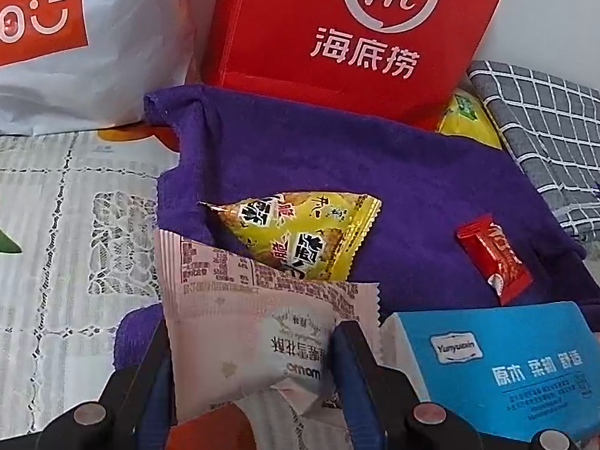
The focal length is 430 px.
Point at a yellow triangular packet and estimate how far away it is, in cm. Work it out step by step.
Position in the image: (301, 236)
Endpoints: (224, 228), (364, 239)
Span in the image = √((364 − 224)² + (239 − 228)²) = 140 px
True span ≈ 7.4 cm
Depth = focal length × true span ÷ span in the image = 430 × 7.4 ÷ 140 = 22.7 cm
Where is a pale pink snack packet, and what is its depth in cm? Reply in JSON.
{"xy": [245, 332], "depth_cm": 10.8}
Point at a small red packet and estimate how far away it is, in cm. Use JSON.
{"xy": [494, 258], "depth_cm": 28.8}
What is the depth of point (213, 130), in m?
0.316
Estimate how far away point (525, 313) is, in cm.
20.1
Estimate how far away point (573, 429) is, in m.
0.151
